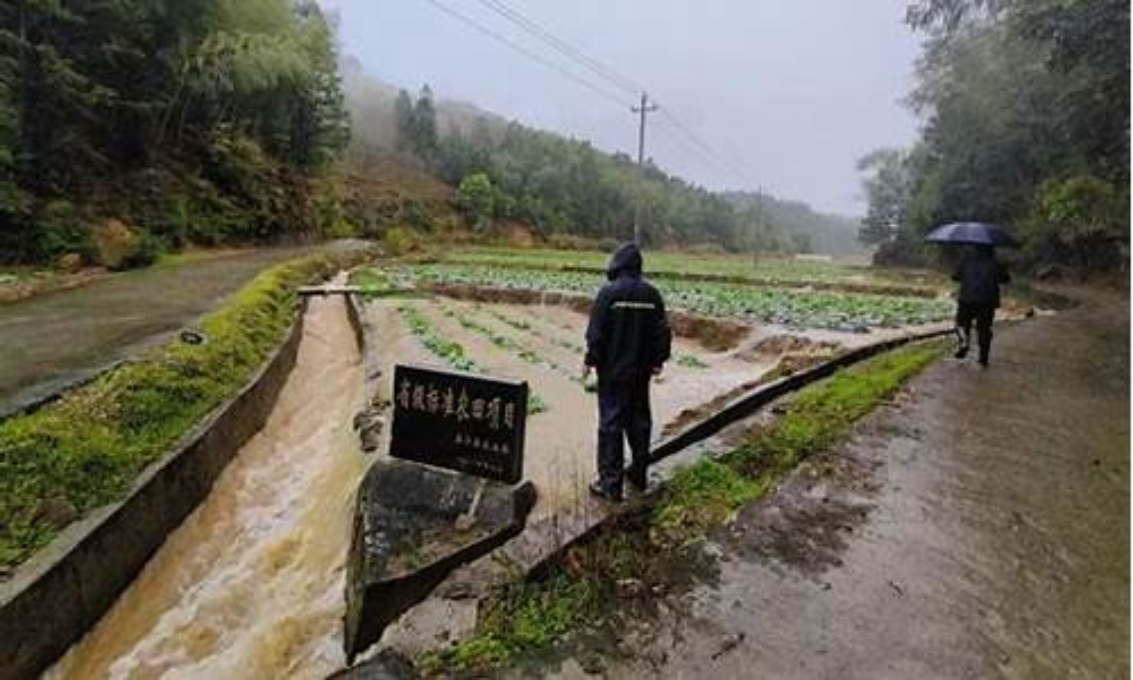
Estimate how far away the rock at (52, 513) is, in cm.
494.5
